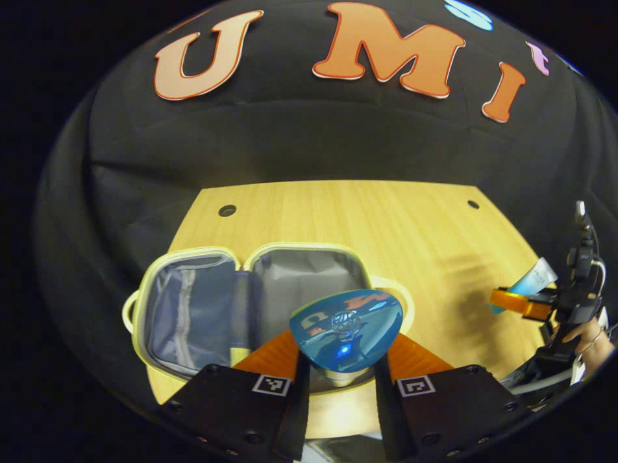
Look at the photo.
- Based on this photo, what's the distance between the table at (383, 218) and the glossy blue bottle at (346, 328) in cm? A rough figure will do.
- 51 cm.
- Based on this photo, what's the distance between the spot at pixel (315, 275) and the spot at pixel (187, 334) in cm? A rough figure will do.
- 28 cm.
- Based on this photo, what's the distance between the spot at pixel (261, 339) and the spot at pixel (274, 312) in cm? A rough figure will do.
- 6 cm.
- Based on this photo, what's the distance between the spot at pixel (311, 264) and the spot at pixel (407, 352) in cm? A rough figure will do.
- 32 cm.
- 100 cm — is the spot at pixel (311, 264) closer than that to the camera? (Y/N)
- Y.
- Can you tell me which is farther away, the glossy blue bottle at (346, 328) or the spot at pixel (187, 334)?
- The spot at pixel (187, 334).
